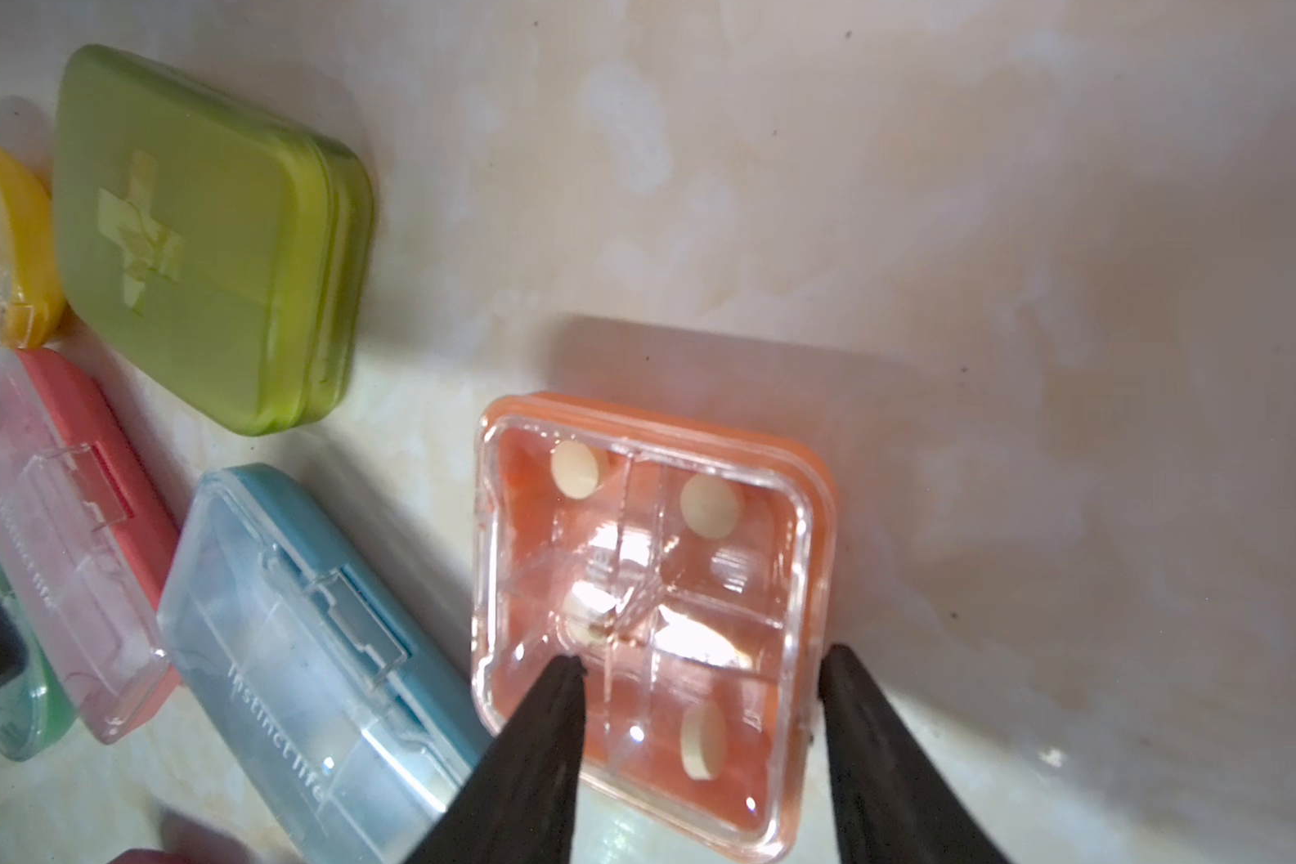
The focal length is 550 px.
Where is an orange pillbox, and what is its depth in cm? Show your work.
Position in the image: (650, 620)
Endpoints: (618, 797), (668, 417)
Span in pixels = sqrt((668 - 618)**2 + (797 - 417)**2) = 383 px
True span ~ 6.4 cm
Depth = focal length * true span / span in pixels = 550 * 6.4 / 383 = 9.2 cm
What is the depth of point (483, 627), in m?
0.111
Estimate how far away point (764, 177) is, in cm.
10.3
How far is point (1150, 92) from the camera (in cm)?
8.1
